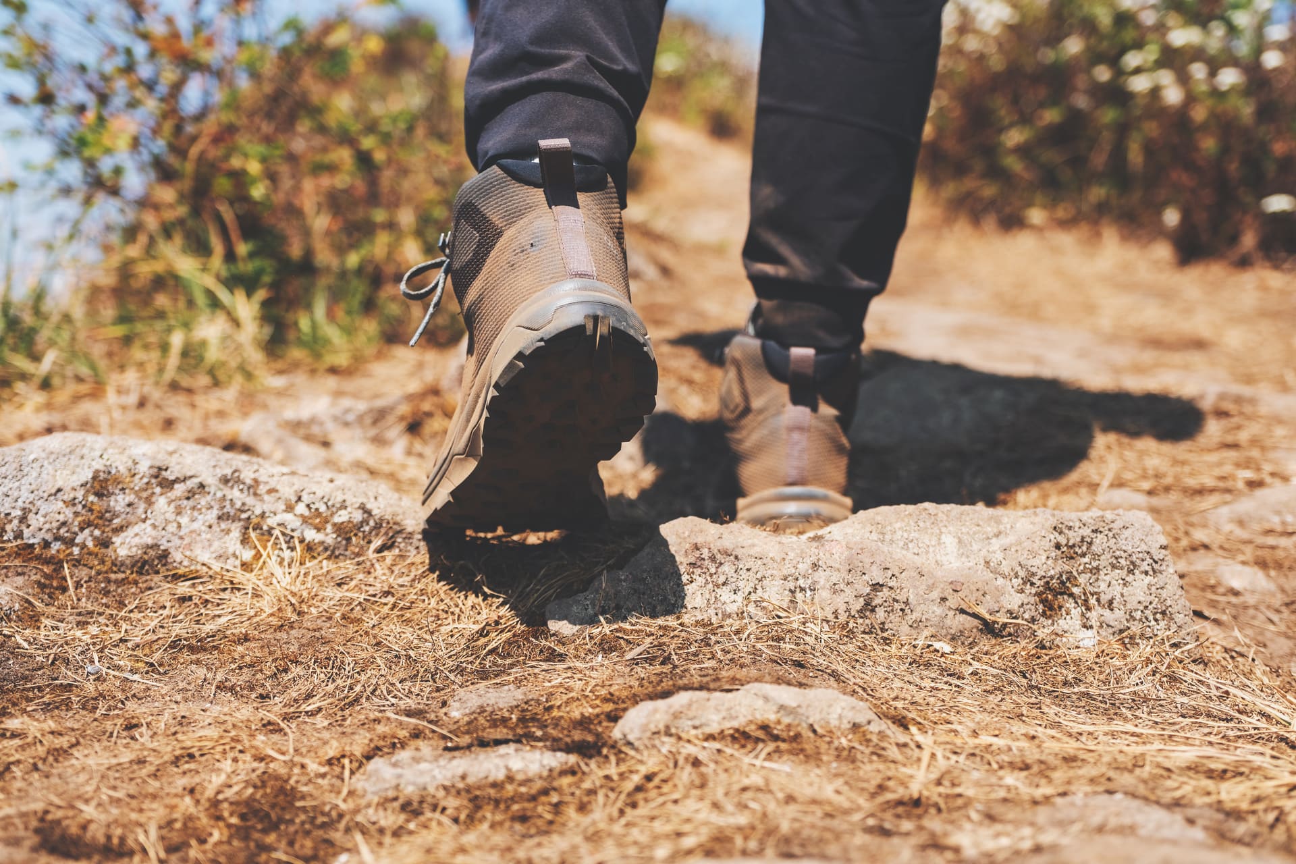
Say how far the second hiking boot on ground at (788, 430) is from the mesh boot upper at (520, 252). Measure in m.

0.237 meters

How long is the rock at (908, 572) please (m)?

0.355 meters

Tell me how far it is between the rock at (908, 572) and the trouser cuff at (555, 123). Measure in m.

0.313 meters

